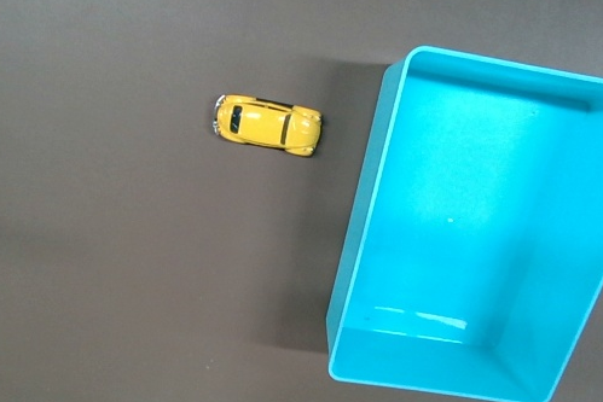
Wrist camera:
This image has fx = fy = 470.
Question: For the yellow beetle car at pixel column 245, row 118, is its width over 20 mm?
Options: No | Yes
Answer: Yes

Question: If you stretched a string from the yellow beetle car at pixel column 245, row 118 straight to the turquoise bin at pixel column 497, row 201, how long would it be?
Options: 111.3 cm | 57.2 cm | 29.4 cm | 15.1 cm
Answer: 29.4 cm

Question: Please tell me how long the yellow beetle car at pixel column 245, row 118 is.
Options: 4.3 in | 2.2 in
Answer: 4.3 in

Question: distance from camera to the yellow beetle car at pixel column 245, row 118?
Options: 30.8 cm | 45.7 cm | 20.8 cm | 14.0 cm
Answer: 45.7 cm

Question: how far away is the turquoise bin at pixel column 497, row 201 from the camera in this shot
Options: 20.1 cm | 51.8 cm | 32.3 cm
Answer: 51.8 cm

